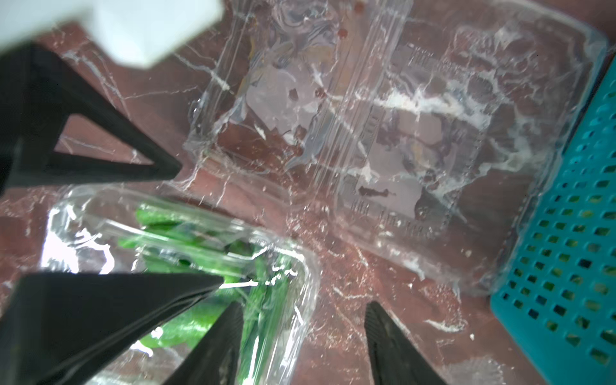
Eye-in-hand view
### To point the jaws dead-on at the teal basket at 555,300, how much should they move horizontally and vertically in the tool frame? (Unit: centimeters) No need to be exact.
right 17 centimeters, down 4 centimeters

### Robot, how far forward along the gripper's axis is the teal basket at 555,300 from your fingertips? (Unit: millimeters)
40 millimeters

